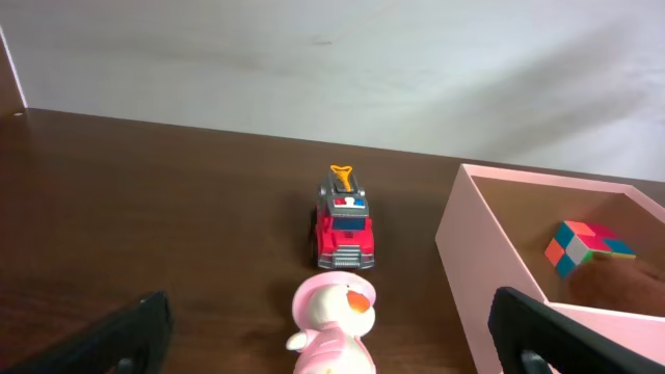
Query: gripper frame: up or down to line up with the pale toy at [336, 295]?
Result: down
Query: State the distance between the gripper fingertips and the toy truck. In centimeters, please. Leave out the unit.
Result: 22.3
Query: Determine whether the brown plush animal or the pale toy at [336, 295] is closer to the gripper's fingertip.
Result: pale toy
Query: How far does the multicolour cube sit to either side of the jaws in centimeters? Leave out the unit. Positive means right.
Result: +26.1
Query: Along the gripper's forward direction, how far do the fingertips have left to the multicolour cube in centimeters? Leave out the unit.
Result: 21.9
